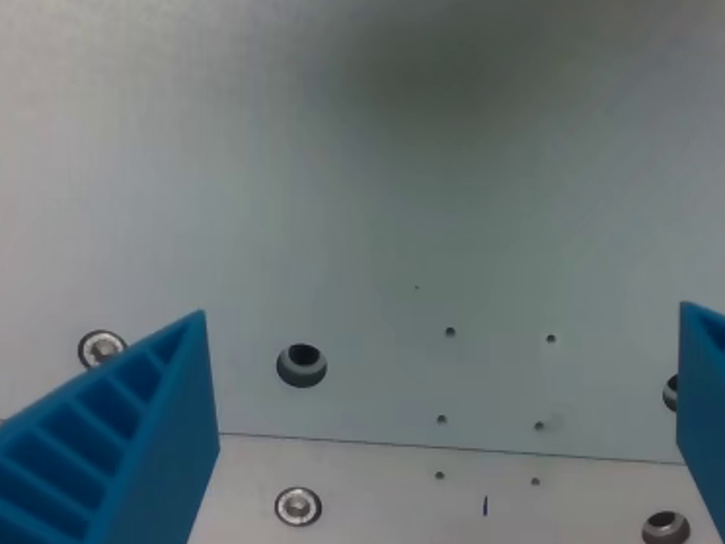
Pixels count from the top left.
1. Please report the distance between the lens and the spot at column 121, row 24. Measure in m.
About 0.381 metres
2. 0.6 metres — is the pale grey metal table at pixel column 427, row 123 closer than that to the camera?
Yes
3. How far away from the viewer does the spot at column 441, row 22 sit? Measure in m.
About 0.376 metres
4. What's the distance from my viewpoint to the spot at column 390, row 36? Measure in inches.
About 14.9 inches
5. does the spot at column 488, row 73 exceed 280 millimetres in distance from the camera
Yes
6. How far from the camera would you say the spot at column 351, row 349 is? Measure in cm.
About 42.7 centimetres
